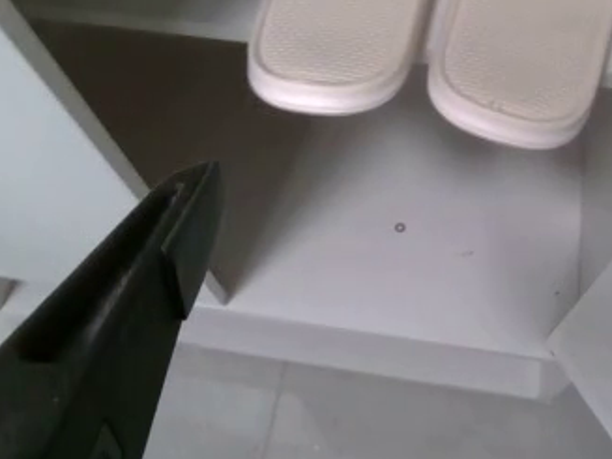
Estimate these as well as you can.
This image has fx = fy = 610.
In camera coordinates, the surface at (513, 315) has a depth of 44 cm.
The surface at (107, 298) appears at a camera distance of 9 cm.
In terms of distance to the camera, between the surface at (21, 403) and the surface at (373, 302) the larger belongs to the surface at (373, 302).
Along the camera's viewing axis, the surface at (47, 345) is 9 cm out.
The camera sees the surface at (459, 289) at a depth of 46 cm.
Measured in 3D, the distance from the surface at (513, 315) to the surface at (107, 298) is 40 cm.
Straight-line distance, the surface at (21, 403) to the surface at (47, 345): 1 cm.
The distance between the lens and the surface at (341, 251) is 49 cm.
